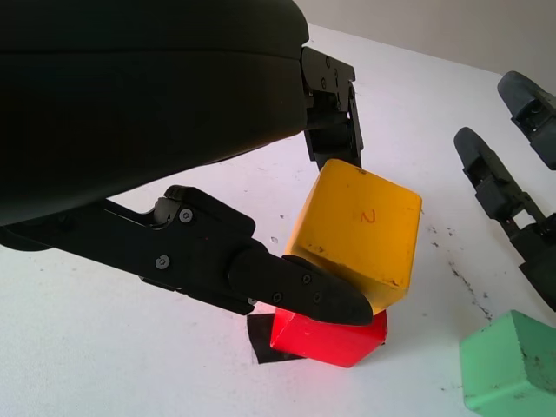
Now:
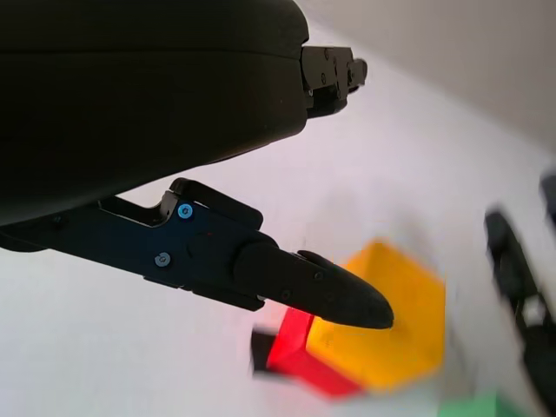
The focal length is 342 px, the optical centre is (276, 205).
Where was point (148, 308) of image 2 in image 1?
[128, 320]
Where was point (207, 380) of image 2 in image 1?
[209, 379]
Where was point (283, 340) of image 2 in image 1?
[281, 319]
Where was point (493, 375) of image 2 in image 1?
[503, 300]
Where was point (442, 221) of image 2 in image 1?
[420, 161]
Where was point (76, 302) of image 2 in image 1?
[43, 334]
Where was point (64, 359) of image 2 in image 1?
[42, 397]
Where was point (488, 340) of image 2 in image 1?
[492, 267]
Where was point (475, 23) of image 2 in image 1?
out of view
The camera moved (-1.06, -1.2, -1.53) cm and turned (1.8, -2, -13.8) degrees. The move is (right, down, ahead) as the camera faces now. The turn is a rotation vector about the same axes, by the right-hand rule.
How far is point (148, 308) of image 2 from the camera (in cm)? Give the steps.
Match in image 1: (128, 320)
Lens distortion: small
Corrected for the turn = (128, 320) rotated by (-1.8, 2, 13.8) degrees = (116, 293)
Parallax in x = 116 - 148 = -32 px
Pixels from centre = 116 - 276 = -160 px
Depth = (focal length × move right - pixels from centre × move ahead) / parallax = (342 × (-1.06) - (-160) × (-1.53)) / (-32) = (-362.52 - 244.8) / (-32) = -607.32 / (-32) = 19.0 cm
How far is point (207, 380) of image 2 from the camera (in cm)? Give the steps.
Match in image 1: (209, 379)
Lens distortion: small
Corrected for the turn = (209, 379) rotated by (-1.8, 2, 13.8) degrees = (179, 371)
Parallax in x = 179 - 207 = -28 px
Pixels from centre = 179 - 276 = -97 px
Depth = (focal length × move right - pixels from centre × move ahead) / parallax = (342 × (-1.06) - (-97) × (-1.53)) / (-28) = (-362.52 - 148.41) / (-28) = -510.93 / (-28) = 18.2 cm
